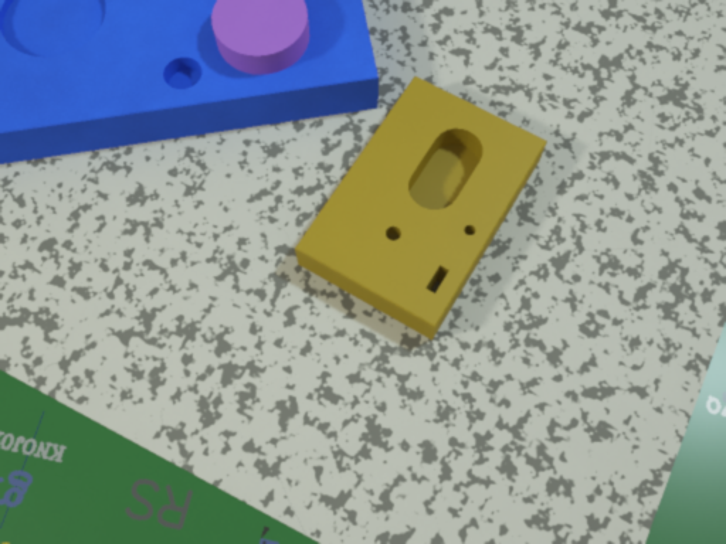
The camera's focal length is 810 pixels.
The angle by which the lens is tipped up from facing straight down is 22°.
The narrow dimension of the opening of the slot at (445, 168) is 2cm.
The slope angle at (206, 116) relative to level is 90°.
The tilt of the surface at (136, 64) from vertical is 90°.
